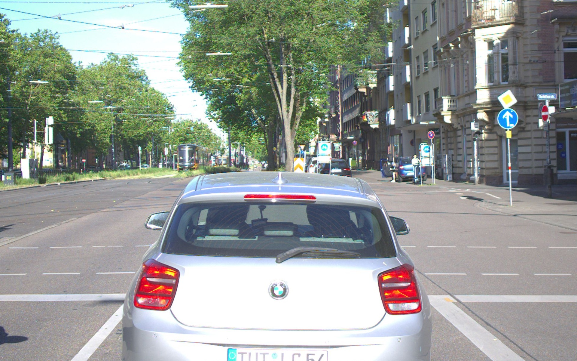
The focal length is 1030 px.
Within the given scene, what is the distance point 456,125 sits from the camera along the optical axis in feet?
198

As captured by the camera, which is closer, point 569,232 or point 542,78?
point 569,232

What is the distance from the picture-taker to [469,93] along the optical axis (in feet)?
188

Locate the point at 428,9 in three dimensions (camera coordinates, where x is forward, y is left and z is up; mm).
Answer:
(71855, -9888, 11588)

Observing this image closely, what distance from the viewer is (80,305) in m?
10.5

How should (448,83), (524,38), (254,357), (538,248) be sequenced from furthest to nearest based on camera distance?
(448,83) > (524,38) > (538,248) > (254,357)

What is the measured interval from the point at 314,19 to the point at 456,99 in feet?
40.8

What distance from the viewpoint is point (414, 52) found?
78658mm

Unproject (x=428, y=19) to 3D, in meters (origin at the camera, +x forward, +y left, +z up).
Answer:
(71.75, -9.85, 10.89)

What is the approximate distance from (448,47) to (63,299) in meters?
55.0

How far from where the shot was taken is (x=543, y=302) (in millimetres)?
10926

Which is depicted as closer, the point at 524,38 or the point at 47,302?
the point at 47,302

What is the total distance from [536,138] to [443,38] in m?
17.6

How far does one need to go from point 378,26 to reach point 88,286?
59381mm

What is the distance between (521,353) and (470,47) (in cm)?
4875

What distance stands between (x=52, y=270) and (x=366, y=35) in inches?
2017

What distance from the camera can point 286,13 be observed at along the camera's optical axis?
64.1 m

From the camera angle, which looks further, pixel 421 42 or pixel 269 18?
pixel 421 42

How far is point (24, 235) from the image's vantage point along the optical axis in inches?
770

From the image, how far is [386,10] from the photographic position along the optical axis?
2838 inches

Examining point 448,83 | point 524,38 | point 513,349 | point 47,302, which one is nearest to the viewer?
point 513,349

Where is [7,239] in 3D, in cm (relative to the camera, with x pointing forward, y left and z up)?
(1860, 505, -113)

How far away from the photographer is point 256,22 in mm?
63326
